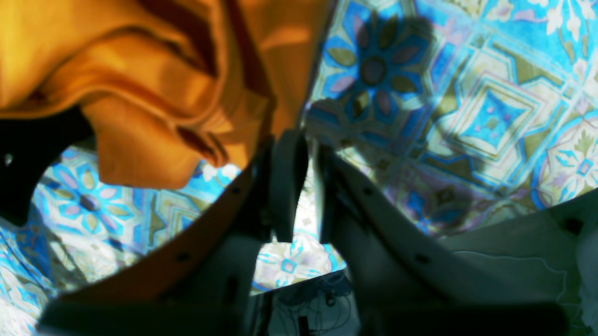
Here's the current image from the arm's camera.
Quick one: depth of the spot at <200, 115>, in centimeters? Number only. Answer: 15.4
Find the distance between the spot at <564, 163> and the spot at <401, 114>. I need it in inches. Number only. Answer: 5.1
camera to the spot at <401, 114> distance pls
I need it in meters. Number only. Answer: 0.173
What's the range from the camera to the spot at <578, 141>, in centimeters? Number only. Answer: 17.6
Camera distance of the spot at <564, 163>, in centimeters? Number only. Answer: 18.4
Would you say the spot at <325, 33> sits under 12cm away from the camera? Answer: no
